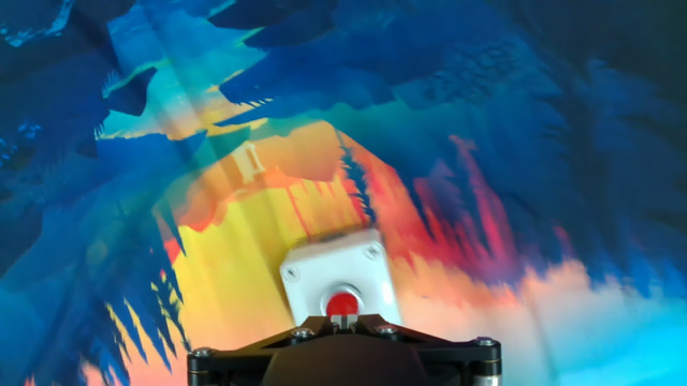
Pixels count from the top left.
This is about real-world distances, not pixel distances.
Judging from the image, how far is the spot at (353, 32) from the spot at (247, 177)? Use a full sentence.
The spot at (247, 177) lies at a distance from the spot at (353, 32) of about 14.8 centimeters.
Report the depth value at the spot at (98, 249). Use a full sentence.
The estimated depth of the spot at (98, 249) from the camera is 42.4 centimeters.
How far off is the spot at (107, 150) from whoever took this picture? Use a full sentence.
The camera sees the spot at (107, 150) at a depth of 41.0 centimeters.
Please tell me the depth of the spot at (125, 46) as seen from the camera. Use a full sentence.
The picture puts the spot at (125, 46) at a depth of 39.4 centimeters.
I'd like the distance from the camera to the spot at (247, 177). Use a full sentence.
The distance between the camera and the spot at (247, 177) comes out to 41.0 centimeters.
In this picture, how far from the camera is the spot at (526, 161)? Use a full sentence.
The picture puts the spot at (526, 161) at a depth of 40.7 centimeters.
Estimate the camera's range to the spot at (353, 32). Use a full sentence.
The picture puts the spot at (353, 32) at a depth of 39.1 centimeters.
